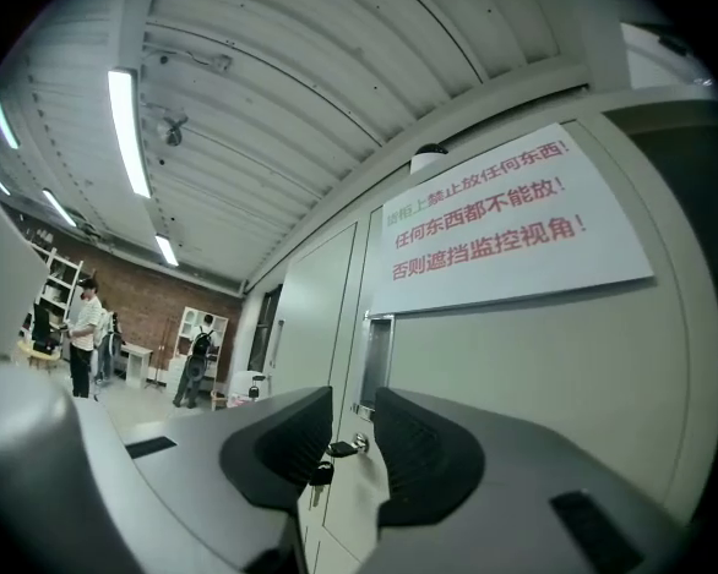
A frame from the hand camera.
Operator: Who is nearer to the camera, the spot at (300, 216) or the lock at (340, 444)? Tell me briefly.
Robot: The lock at (340, 444) is closer.
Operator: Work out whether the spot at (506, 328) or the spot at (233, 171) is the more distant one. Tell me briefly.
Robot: the spot at (233, 171)
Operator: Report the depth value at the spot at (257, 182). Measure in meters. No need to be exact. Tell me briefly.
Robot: Estimated at 1.44 m.
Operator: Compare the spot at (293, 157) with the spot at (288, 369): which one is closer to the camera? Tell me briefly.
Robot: Closer: the spot at (288, 369)
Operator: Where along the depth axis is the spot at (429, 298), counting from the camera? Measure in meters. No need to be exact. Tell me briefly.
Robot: It's 0.14 m away.
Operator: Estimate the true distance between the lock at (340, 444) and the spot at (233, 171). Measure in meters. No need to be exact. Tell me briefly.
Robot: Roughly 1.97 m in a straight line.
